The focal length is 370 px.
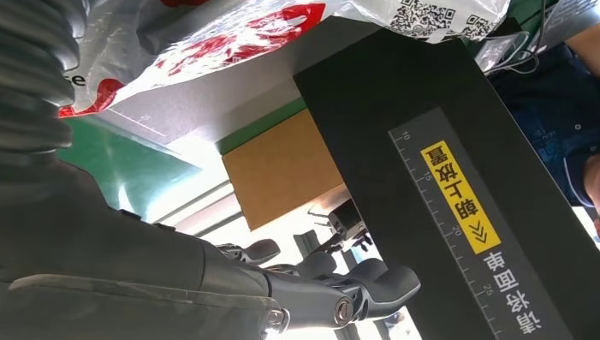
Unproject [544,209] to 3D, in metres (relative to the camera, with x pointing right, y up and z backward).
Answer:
(0.191, -0.031, -0.275)

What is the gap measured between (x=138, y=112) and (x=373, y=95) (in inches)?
8.06

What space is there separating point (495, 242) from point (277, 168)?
29.7 cm

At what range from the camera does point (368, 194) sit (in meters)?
0.318

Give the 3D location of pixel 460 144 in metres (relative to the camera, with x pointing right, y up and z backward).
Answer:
(0.135, 0.022, -0.302)

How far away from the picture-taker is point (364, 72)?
0.340 metres

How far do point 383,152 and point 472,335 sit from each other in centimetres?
16.2

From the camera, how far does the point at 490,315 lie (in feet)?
0.890

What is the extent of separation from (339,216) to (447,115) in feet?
0.754

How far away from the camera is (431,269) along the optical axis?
0.290 m

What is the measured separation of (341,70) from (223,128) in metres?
0.141

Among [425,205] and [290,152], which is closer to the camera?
[425,205]

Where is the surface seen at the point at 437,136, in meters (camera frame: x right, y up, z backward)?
(0.118, 0.028, -0.309)

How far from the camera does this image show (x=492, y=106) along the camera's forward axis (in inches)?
11.86

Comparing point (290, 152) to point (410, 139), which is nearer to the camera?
point (410, 139)

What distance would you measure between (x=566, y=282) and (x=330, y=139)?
218 millimetres

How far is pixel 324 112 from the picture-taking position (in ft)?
1.130

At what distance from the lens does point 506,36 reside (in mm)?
483

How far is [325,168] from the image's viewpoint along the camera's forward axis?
1.552 feet

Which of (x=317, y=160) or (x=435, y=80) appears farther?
(x=317, y=160)

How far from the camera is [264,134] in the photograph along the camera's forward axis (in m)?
0.517
